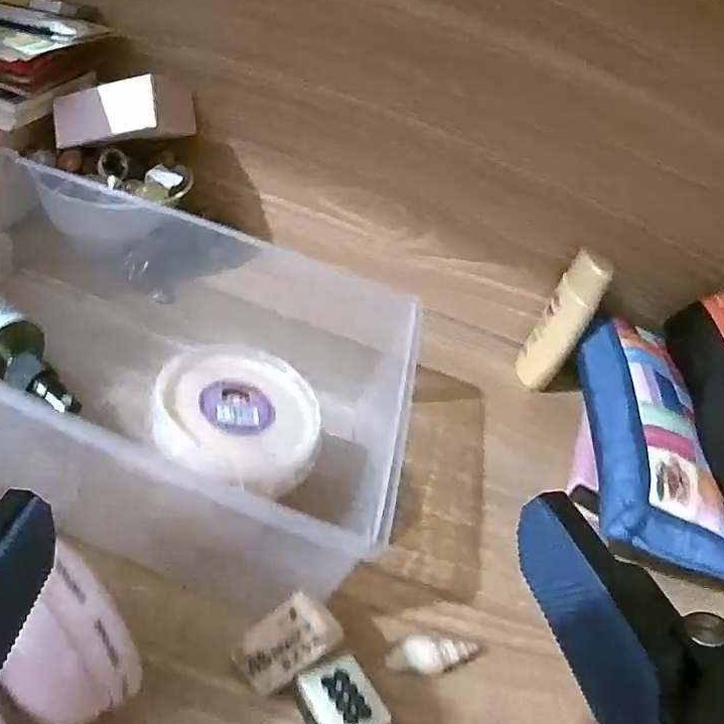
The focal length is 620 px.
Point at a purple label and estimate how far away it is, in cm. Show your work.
Position in the image: (236, 416)
Opposite edges: (198, 408), (274, 408)
Size in pixels = 274 − 198 = 76 px
True size ≈ 2.8 cm
Distance = focal length × true size / size in pixels = 620 × 2.8 / 76 = 22.8 cm
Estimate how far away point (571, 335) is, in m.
0.362
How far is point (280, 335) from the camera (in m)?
0.333
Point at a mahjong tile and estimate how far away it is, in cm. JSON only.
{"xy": [341, 700], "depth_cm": 19.1}
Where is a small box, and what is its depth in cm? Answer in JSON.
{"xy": [289, 642], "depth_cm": 19.7}
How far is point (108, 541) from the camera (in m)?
0.226
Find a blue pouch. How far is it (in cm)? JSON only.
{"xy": [662, 461], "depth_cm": 27.1}
